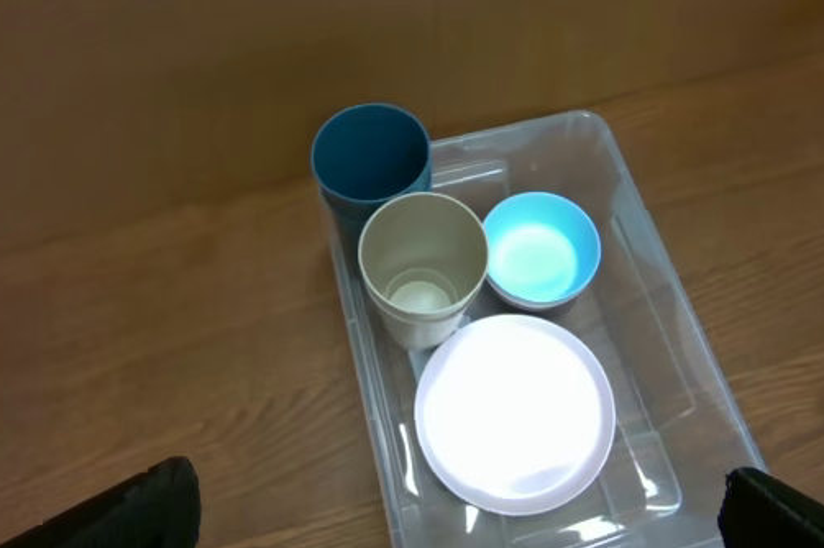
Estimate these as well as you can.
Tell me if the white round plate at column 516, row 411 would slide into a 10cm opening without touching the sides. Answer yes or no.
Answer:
No
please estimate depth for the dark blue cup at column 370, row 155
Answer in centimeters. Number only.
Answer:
44.7
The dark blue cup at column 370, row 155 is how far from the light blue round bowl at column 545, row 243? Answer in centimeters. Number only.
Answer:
21.0
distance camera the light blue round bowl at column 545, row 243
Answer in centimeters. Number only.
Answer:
56.2
